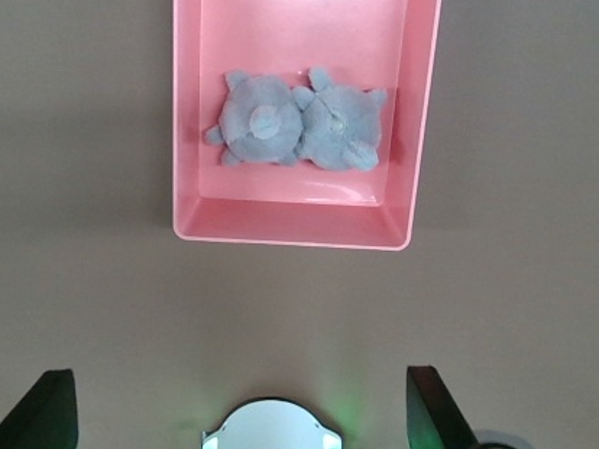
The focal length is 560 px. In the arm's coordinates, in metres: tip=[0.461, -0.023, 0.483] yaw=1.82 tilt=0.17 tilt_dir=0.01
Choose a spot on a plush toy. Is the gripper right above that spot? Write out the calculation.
Plush toy: pixel (340, 138)
Where the gripper would land: (280, 118)
Gap right in the image ≈ 0.061 m
Gap up in the image ≈ -0.021 m
Image right, in the arm's axes = (cos(yaw), sin(yaw)) = (cos(1.82), sin(1.82)) = (-0.247, 0.969)
Image up, in the arm's axes = (-sin(yaw), cos(yaw)) = (-0.969, -0.247)
Move = gap right · image right + gap up · image up = 0.061 · (-0.247, 0.969) + (-0.021) · (-0.969, -0.247) = (0.005, 0.064) m
Target = tip + move = (0.461, -0.023) + (0.005, 0.064) = (0.466, 0.041) m
Distance to move = √(0.005² + 0.064²) = 0.064 m
Lined up (within 0.02 m)? 0.064 ≥ 0.02, so no
